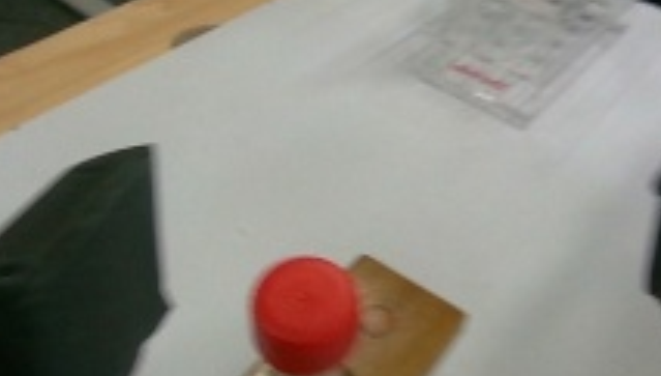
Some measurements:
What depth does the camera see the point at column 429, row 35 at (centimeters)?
45.4 cm from the camera.
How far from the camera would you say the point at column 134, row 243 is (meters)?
It's roughly 0.089 m from the lens.
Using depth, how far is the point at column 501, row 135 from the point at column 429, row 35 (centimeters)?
Just about 10.9 cm.
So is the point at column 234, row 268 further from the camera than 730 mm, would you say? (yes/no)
No.
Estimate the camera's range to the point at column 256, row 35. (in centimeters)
44.2 cm from the camera.
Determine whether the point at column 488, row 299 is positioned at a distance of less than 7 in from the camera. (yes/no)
No.
